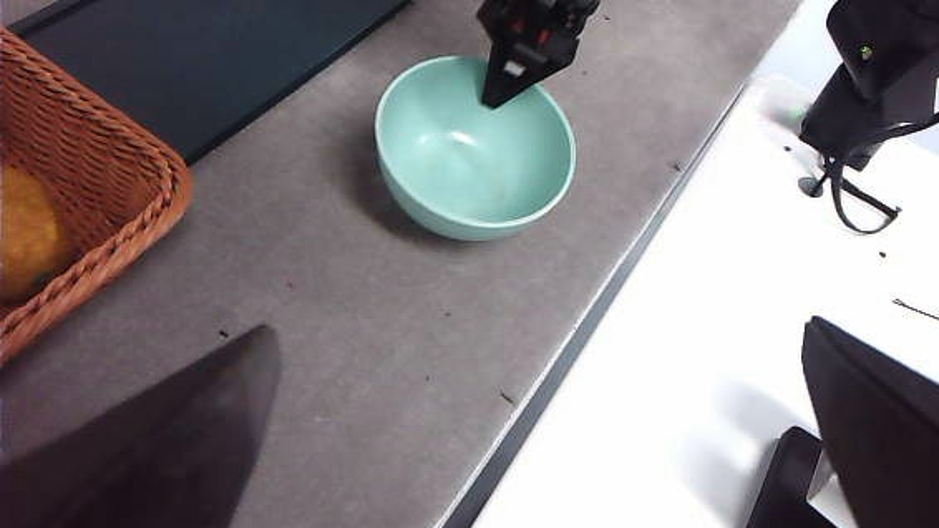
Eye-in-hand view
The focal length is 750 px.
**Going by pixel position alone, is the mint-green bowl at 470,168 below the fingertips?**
No

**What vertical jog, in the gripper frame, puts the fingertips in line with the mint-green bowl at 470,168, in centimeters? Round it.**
Down 11 centimeters

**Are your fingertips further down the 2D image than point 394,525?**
No

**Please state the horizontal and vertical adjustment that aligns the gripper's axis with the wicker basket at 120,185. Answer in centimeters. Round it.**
Left 23 centimeters; down 9 centimeters

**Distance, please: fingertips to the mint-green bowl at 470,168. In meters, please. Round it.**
0.39 meters

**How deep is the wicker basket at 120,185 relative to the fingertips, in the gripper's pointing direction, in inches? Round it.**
11 inches

